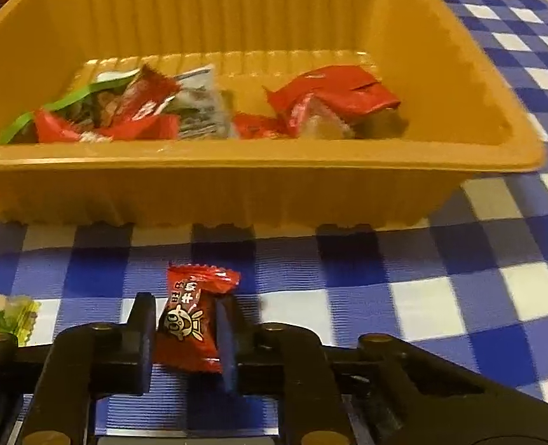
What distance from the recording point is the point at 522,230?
0.693 feet

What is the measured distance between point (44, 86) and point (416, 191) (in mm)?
235

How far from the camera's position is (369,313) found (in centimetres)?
18.3

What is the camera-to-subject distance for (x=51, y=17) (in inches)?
11.13

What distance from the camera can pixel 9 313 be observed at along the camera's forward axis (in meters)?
0.168

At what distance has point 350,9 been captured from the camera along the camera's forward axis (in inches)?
11.66

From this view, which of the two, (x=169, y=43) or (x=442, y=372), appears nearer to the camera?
(x=442, y=372)

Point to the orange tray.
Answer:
(205, 166)

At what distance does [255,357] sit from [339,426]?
30 millimetres

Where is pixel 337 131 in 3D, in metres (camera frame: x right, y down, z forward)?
(0.032, -0.044, 0.229)

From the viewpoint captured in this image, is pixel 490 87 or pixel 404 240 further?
pixel 404 240

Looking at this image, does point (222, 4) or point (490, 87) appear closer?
point (490, 87)

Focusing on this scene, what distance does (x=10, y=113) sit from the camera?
0.236 meters

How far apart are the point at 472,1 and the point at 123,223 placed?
0.379 meters

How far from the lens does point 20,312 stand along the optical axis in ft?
0.565

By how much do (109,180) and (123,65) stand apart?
0.545 feet

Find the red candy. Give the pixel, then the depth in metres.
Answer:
[194, 319], 0.134 metres

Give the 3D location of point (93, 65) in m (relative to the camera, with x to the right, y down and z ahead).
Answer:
(-0.126, -0.113, 0.308)

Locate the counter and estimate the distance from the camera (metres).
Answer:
(504, 324), 0.178 metres

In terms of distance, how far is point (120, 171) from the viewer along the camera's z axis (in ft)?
0.551
